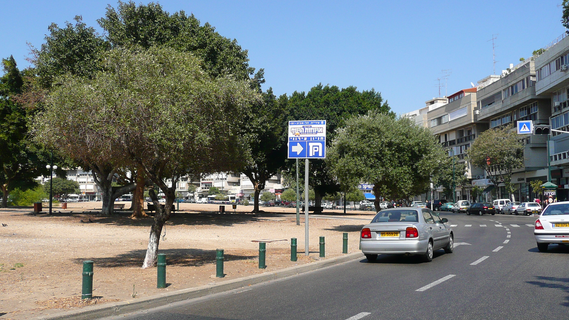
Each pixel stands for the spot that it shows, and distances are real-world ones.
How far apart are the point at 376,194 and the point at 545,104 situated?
43.7 m

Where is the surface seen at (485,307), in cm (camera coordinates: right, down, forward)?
(293, 217, 723)

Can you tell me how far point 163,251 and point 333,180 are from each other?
33.9 m

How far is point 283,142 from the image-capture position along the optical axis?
4153 cm

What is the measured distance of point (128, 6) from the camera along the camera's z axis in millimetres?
27891

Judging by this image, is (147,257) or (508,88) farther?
(508,88)

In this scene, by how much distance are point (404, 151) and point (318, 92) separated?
88.1 feet

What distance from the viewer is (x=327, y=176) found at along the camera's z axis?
1894 inches

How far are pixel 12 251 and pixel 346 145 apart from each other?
601 inches

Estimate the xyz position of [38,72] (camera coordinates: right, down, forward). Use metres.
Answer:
(-13.92, -4.97, 27.89)

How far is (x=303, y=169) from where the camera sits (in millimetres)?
45323

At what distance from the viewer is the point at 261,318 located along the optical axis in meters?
6.85

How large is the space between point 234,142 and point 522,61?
6944 cm

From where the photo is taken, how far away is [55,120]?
13.4 m

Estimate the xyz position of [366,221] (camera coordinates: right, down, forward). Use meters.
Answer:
(5.78, 4.37, 35.04)

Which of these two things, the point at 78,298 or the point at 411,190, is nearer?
the point at 78,298

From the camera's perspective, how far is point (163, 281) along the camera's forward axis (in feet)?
29.1

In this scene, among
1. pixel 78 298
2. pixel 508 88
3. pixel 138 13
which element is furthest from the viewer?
pixel 508 88

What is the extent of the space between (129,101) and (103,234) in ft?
39.8

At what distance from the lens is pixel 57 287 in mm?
8978

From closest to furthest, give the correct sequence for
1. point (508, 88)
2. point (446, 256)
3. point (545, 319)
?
point (545, 319) → point (446, 256) → point (508, 88)

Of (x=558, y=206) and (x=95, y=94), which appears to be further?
(x=558, y=206)

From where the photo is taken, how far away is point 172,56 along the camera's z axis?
13541 millimetres
